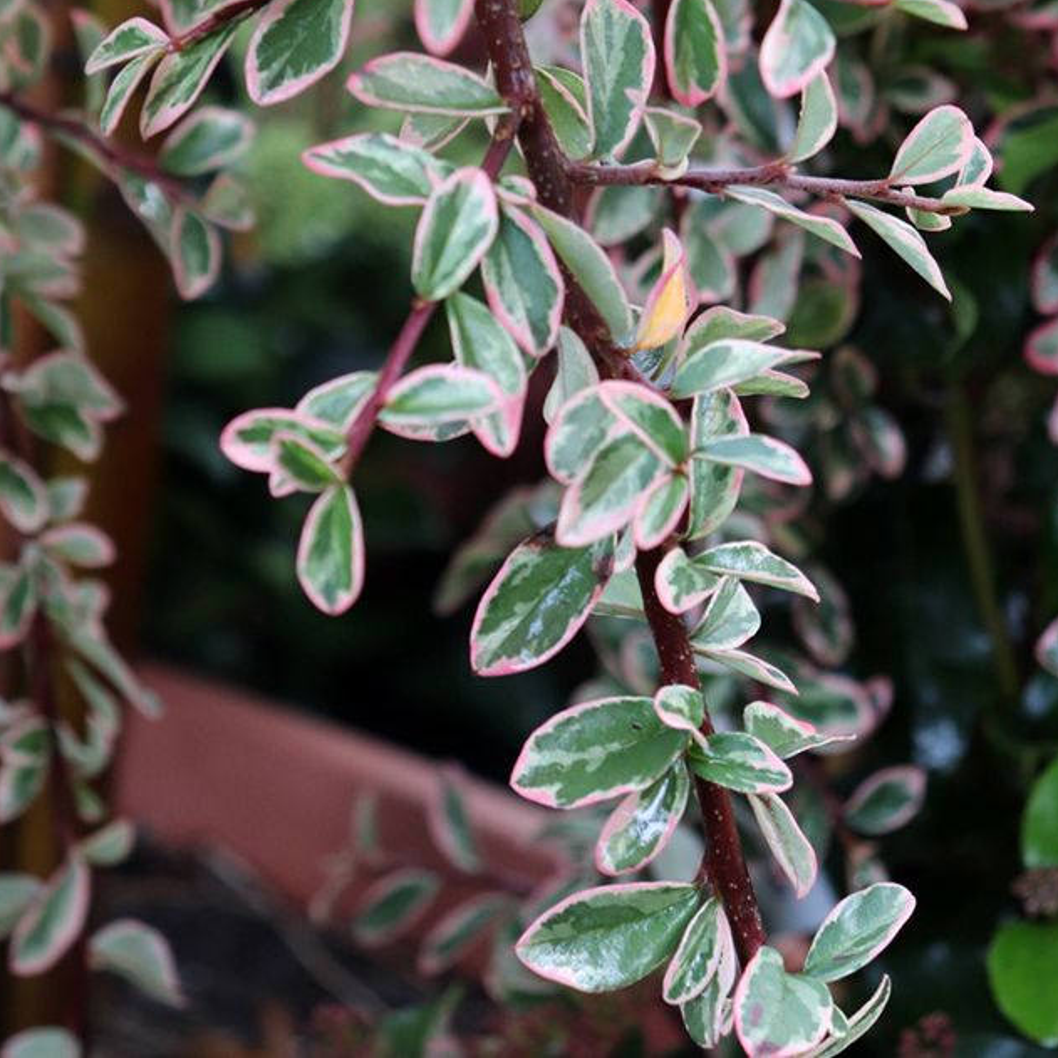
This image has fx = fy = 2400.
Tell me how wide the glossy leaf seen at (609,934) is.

Roughly 0.011 meters

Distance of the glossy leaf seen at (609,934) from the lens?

Roughly 0.271 meters

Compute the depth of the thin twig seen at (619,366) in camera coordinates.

Roughly 0.259 meters

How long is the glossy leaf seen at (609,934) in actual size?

Roughly 0.021 meters

